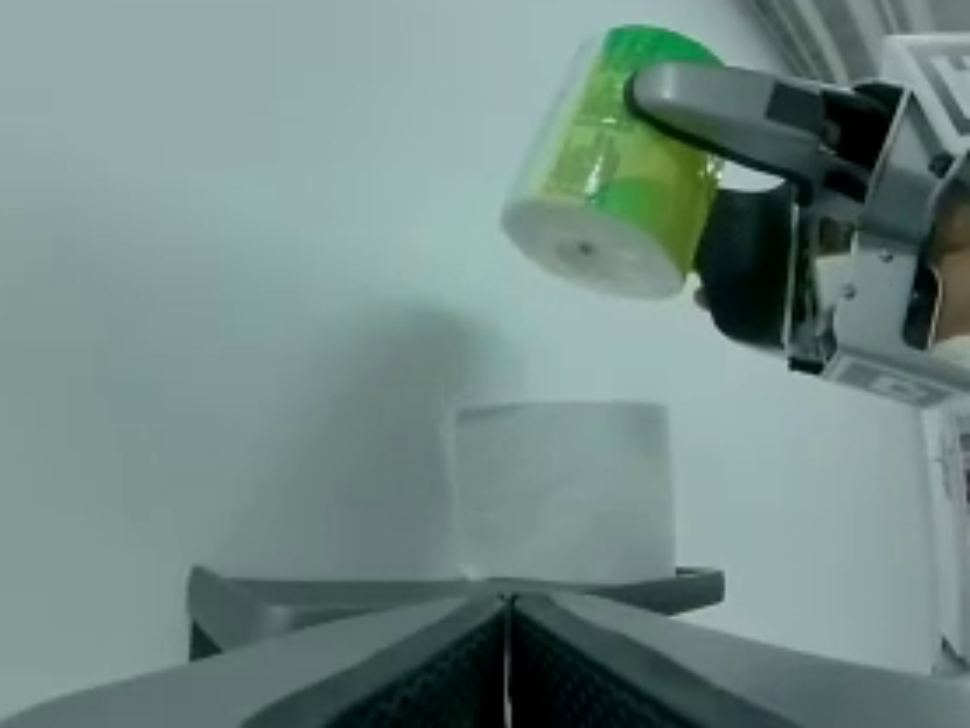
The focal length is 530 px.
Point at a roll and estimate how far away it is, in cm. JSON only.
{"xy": [614, 201], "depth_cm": 19.8}
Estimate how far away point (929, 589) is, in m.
1.743
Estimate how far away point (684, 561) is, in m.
0.434
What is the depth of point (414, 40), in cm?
34.3
